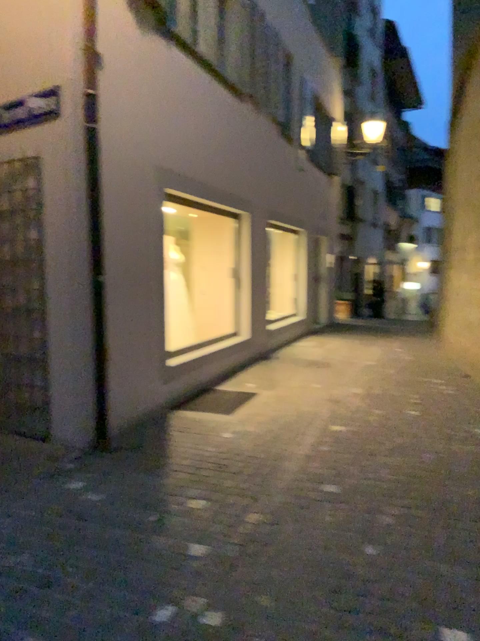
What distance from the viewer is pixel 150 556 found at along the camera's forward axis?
8.11 feet

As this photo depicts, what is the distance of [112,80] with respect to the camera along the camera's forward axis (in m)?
4.22

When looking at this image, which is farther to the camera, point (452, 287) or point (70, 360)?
point (70, 360)

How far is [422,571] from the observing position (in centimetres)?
231

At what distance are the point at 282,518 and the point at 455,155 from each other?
2.01m

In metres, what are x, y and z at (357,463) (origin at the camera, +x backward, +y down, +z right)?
(-3.56, 1.00, 0.79)

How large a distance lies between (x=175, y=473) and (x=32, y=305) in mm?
1673

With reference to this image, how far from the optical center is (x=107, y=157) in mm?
4191

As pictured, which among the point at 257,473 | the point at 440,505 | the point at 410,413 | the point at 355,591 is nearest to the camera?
the point at 355,591

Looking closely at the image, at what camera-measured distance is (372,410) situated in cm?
473

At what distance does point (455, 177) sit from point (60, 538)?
2340 millimetres

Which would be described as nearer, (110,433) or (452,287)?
(452,287)

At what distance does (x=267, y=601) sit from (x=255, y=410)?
2.79 metres

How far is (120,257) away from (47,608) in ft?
9.30

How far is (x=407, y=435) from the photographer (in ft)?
13.3

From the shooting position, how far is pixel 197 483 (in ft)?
10.8

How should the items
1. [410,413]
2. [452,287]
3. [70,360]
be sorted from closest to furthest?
[452,287] → [70,360] → [410,413]

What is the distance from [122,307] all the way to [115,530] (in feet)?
7.02

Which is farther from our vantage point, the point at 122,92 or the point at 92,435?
the point at 122,92

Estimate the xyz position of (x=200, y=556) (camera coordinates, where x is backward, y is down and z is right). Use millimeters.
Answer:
(-2490, 1128, -182)

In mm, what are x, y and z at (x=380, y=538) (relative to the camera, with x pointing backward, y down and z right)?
(-2588, 1088, 683)

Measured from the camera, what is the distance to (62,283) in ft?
12.4

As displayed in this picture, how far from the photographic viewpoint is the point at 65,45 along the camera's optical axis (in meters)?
3.63
